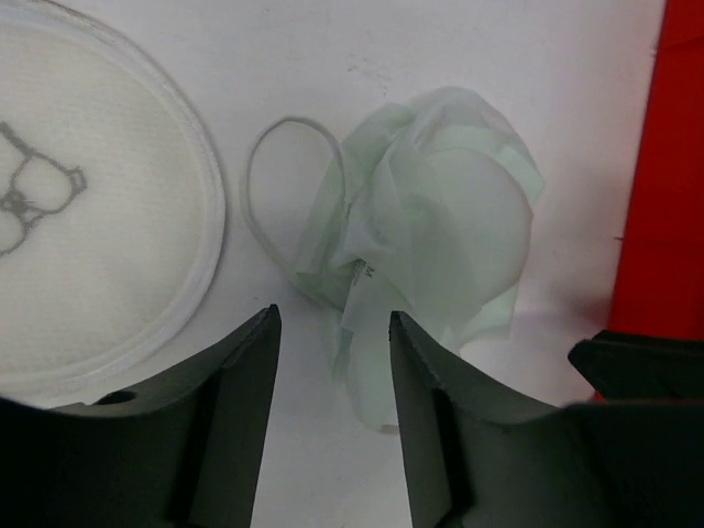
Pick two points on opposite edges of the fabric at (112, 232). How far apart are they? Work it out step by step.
True size ≈ 15.2 cm
Endpoints: (112, 33), (112, 373)
Size in pixels = 373 − 33 = 340 px
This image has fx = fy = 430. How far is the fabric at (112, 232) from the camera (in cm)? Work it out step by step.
Distance from the camera = focal length × true size ÷ size in pixels = 430 × 15.2 ÷ 340 = 19.2 cm
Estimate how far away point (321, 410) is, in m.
0.253
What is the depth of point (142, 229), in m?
0.198
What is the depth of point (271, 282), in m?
0.229
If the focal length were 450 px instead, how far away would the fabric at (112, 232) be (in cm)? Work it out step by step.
Distance from the camera = focal length × true size ÷ size in pixels = 450 × 15.2 ÷ 340 = 20.1 cm
